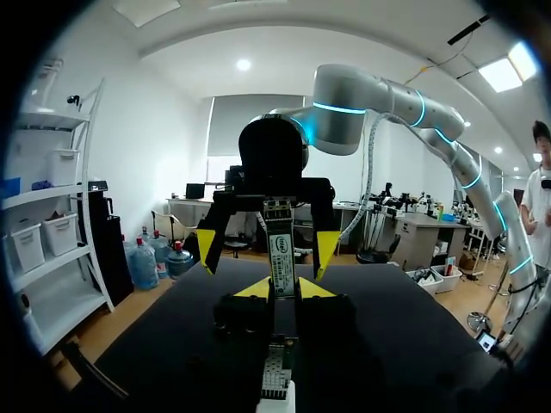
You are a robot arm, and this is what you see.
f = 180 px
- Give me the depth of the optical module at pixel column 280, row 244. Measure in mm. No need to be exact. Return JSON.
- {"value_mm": 100}
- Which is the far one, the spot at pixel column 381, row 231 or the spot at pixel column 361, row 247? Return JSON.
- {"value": "spot at pixel column 361, row 247"}
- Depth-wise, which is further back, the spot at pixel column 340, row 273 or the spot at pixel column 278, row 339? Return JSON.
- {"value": "spot at pixel column 340, row 273"}
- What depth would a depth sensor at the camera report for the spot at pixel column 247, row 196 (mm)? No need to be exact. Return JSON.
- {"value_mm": 199}
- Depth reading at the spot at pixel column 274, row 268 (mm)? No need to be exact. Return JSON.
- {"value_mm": 102}
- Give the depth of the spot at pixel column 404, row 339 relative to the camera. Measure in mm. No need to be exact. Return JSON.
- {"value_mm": 219}
